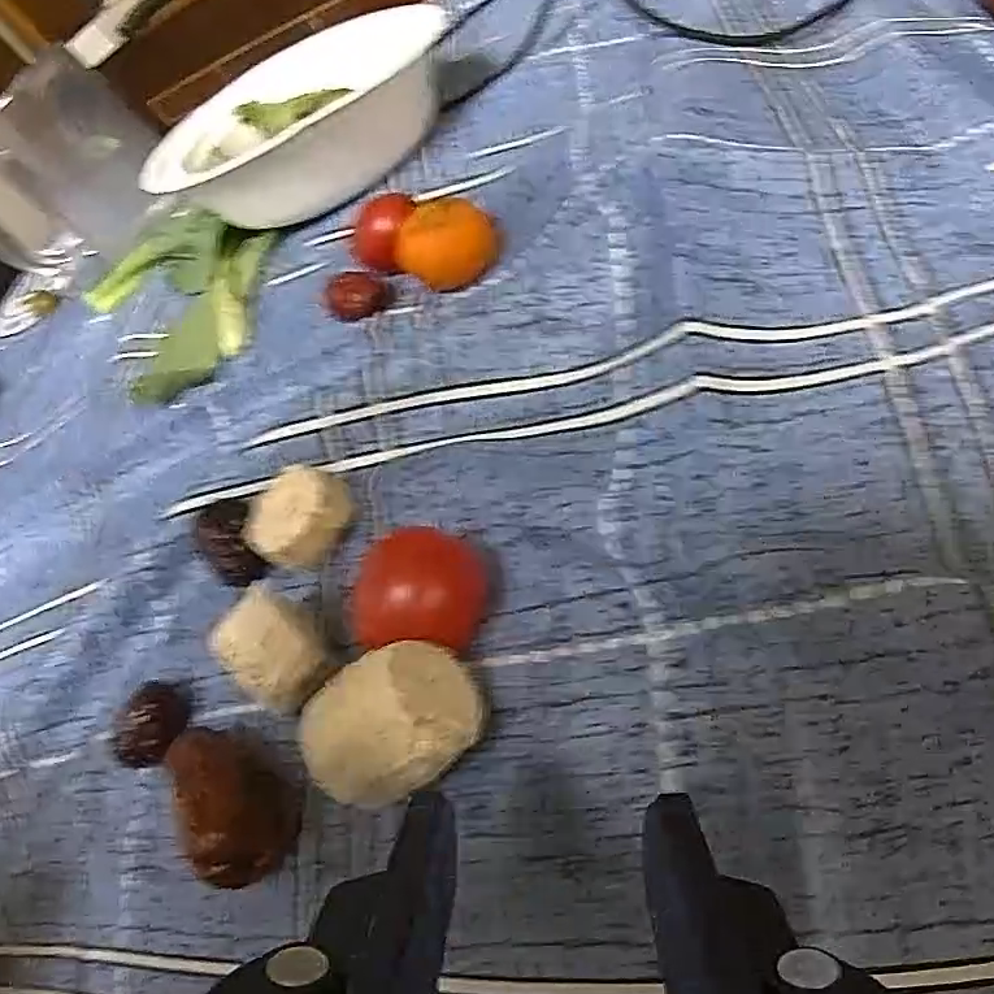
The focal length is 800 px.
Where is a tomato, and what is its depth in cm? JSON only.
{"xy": [420, 586], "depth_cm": 16.9}
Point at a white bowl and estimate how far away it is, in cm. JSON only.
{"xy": [326, 159], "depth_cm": 27.7}
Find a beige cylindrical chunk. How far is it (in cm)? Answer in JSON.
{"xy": [406, 710], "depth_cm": 15.1}
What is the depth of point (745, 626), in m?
0.153
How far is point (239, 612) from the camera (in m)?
0.186
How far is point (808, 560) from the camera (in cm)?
15.3
